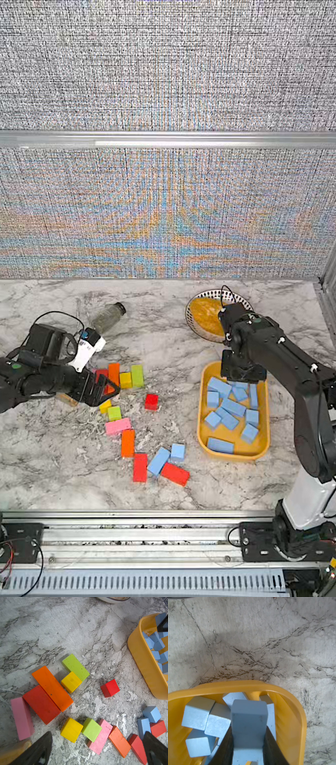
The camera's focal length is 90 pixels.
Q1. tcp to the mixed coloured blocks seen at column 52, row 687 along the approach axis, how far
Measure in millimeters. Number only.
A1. 92

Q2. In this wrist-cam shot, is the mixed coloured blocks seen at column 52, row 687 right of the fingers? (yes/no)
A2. No.

